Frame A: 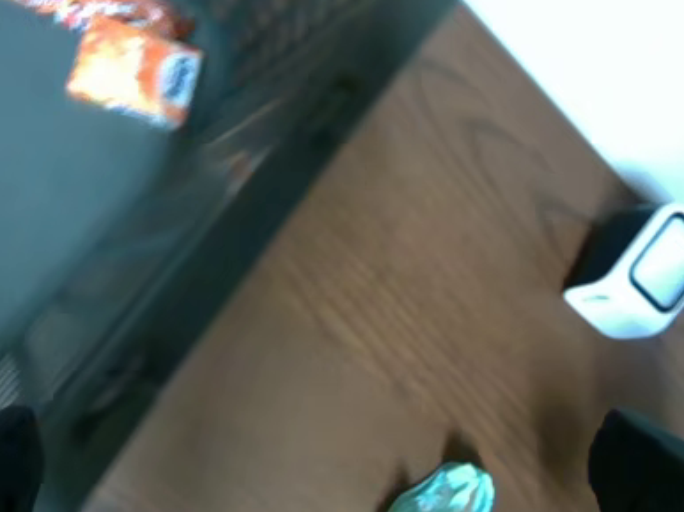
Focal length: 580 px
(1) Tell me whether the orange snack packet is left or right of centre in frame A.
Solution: left
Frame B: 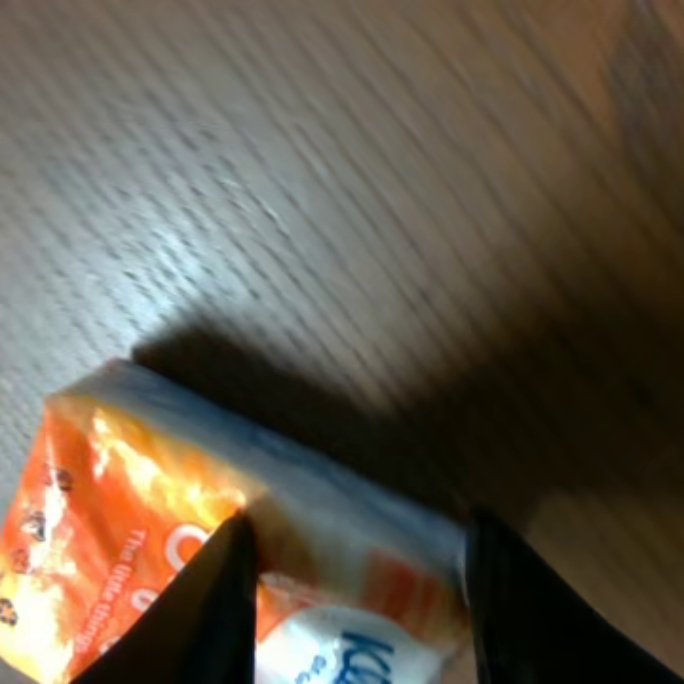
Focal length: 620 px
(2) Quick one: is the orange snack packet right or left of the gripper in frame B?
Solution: left
